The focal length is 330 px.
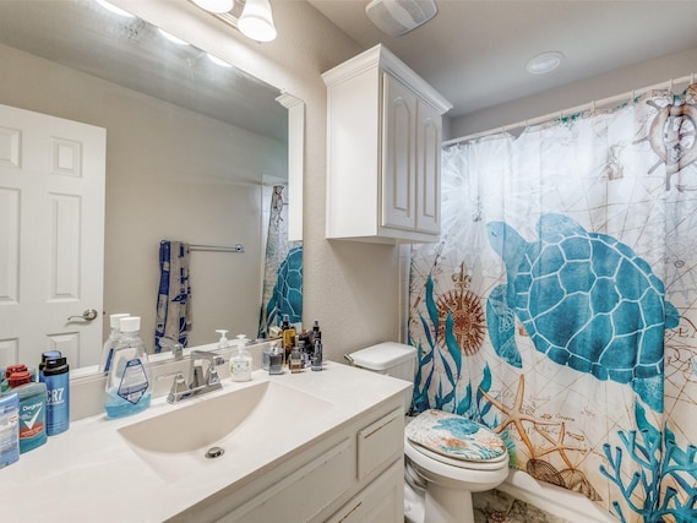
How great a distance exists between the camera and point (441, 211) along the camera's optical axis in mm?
1885

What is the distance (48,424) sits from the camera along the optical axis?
28.5 inches

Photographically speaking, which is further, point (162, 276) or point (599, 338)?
point (599, 338)

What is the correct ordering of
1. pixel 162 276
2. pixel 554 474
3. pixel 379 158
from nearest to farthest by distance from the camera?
1. pixel 162 276
2. pixel 379 158
3. pixel 554 474

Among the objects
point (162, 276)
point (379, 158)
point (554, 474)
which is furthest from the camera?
point (554, 474)

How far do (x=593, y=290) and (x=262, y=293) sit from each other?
1.46m

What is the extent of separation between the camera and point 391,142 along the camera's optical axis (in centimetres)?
134

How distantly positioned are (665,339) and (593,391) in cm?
37

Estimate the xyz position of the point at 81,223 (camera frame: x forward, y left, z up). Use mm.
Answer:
(832, 675, 96)

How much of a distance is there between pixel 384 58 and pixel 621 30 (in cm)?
122

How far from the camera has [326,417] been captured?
845mm

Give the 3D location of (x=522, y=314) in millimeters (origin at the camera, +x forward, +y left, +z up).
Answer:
(1637, -881, -267)

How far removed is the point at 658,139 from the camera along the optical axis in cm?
134

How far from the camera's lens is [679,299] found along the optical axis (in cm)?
137

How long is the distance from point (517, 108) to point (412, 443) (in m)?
2.18

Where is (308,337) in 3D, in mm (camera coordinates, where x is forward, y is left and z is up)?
(1302, 161, -303)

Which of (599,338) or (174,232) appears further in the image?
(599,338)

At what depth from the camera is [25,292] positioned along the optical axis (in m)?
0.75

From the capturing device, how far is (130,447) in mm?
744

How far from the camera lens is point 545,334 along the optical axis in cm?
158

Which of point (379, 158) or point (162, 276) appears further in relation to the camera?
point (379, 158)

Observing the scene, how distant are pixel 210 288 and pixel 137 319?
0.28 metres

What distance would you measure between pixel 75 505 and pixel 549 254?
181 centimetres
